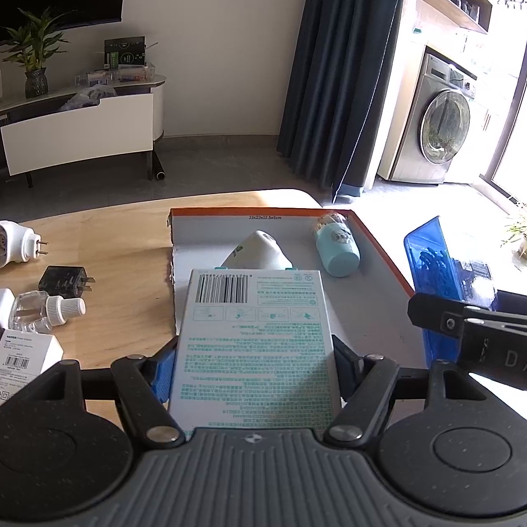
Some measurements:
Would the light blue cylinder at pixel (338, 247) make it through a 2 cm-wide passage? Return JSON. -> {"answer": false}
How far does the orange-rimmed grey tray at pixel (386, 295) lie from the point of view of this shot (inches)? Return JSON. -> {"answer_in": 11.9}
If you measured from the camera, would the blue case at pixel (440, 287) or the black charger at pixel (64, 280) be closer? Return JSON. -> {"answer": "blue case"}
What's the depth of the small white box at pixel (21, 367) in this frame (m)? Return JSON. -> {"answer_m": 0.181}
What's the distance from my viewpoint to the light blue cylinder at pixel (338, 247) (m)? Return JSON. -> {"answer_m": 0.319}
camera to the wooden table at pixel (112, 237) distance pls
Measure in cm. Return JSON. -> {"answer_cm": 35.1}
